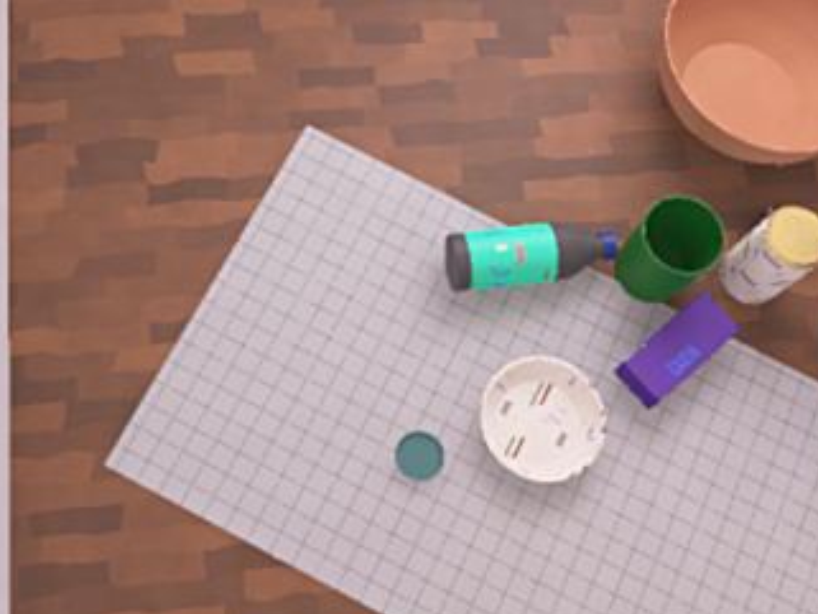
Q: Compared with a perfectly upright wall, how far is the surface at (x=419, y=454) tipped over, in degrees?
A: 90°
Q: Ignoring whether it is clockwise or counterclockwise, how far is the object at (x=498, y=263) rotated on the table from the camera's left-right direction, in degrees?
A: 9°
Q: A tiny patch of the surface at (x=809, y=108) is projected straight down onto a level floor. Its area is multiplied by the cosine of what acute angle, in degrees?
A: 43°
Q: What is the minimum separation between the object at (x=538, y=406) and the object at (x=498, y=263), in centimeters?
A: 7.7 centimetres
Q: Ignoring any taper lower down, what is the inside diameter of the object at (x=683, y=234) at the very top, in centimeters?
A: 8.1 centimetres
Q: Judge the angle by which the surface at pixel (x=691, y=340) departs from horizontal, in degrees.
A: 0°
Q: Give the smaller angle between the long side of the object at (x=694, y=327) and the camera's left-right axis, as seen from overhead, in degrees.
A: 41°
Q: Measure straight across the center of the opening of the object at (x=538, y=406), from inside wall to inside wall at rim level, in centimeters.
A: 12.0 centimetres
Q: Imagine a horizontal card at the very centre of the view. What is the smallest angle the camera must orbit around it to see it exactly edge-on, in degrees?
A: 71°
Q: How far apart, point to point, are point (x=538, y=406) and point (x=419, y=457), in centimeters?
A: 13.5 centimetres
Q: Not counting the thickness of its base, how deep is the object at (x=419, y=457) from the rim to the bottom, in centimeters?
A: 0.6 centimetres
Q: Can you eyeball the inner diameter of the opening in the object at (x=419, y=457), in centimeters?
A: 4.8 centimetres
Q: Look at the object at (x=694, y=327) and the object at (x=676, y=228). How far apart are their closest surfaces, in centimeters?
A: 1.5 centimetres
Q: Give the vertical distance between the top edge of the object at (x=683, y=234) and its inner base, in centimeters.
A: 9.8 centimetres
